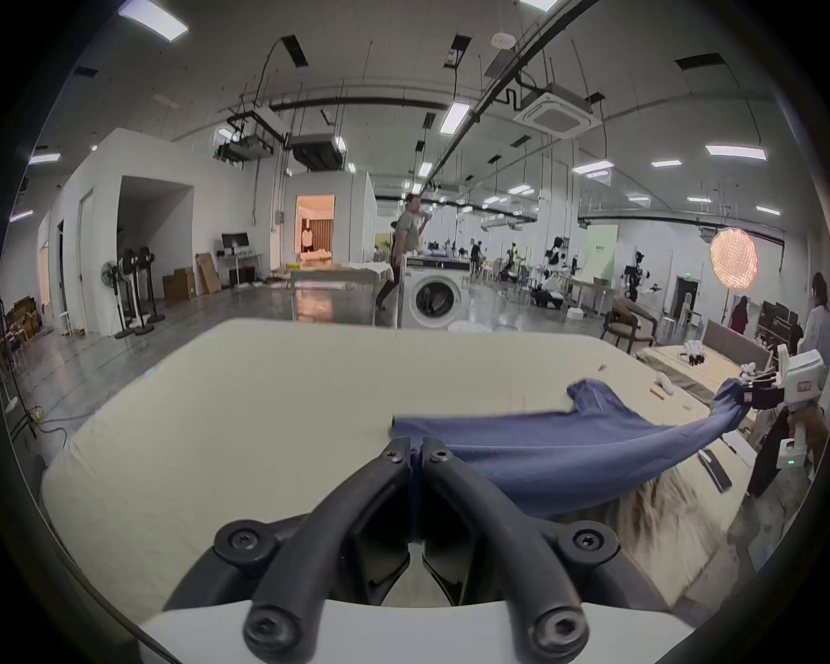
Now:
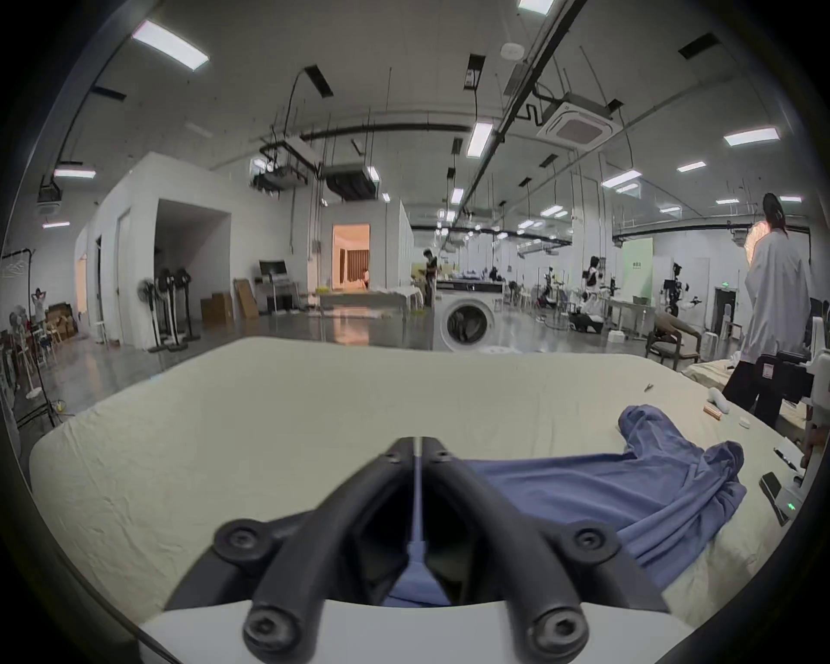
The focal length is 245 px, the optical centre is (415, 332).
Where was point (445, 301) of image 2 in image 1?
[415, 277]
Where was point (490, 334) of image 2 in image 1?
[456, 308]
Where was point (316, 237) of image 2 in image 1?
[279, 207]
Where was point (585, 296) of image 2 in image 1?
[547, 273]
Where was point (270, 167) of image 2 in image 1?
[236, 137]
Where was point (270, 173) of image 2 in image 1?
[235, 143]
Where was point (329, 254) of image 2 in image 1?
[292, 225]
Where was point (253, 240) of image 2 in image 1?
[215, 213]
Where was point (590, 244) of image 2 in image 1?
[555, 223]
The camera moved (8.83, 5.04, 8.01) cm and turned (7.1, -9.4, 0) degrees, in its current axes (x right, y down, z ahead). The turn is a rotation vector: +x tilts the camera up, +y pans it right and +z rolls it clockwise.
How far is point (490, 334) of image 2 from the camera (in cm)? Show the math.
In image 1: (456, 308)
Lens distortion: small
With the camera's turn undone = (456, 308) rotated by (-7.1, 9.4, 0) degrees = (499, 338)
Disparity in x = 499 − 490 = 9 px, too small to triangulate
Depth ≈ 208.7 cm
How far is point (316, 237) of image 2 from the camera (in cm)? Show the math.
In image 1: (279, 207)
Lens distortion: too large to triangulate
Depth ≈ 633.6 cm
